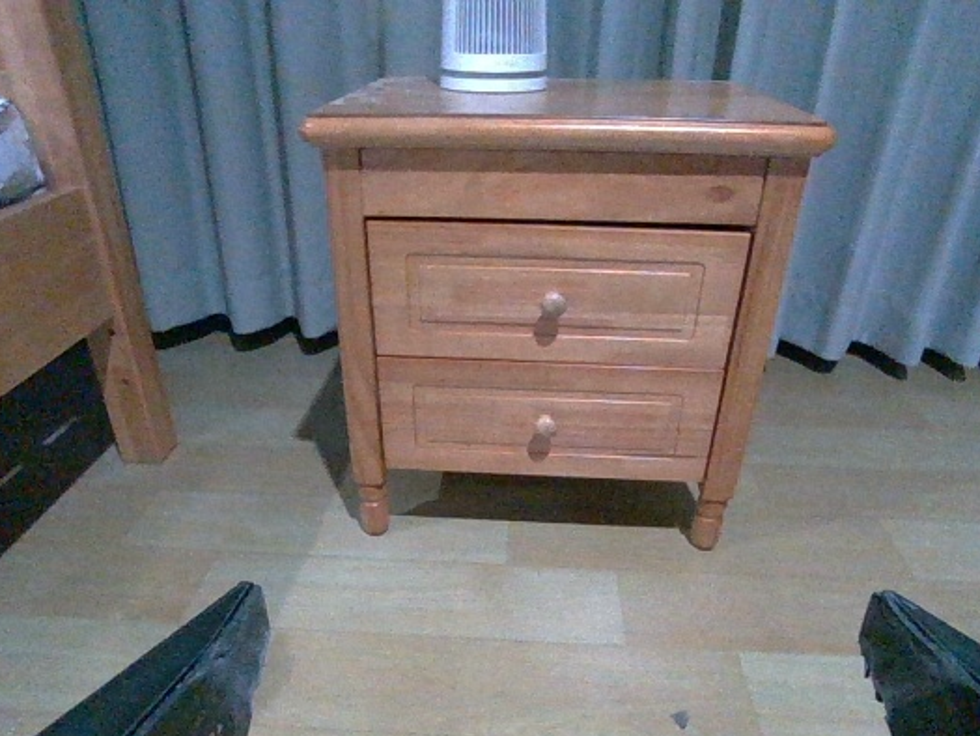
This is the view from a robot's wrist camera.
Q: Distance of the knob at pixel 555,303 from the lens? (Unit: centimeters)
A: 73
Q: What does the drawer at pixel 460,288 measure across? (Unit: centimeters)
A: 13
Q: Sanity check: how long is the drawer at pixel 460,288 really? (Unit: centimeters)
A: 36
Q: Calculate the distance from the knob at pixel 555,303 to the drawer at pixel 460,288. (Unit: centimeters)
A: 9
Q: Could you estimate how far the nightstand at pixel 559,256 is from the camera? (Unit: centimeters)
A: 71
